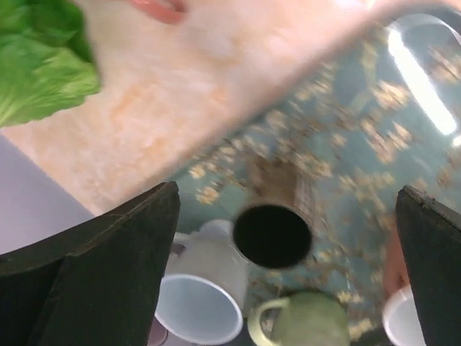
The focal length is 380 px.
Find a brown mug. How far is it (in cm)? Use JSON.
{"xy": [275, 220], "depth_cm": 31.3}
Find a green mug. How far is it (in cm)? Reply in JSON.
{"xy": [311, 322], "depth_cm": 38.8}
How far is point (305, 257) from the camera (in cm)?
29.5
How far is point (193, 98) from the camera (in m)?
0.35
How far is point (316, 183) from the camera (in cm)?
36.6
